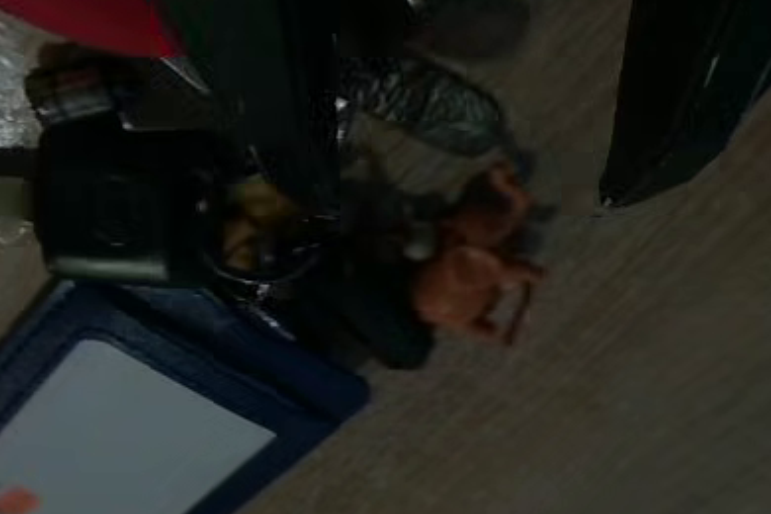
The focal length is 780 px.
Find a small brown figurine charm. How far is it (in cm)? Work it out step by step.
Location: (463, 283)
Opposite edges: (458, 330), (519, 182)
Size in the image = √((519 - 458)² + (330 - 182)²) = 160 px
True size ≈ 3.4 cm
Depth = focal length · true size / size in the image = 780 · 3.4 / 160 = 16.6 cm
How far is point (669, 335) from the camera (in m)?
0.200
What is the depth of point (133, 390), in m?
0.170
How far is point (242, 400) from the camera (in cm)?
17.8
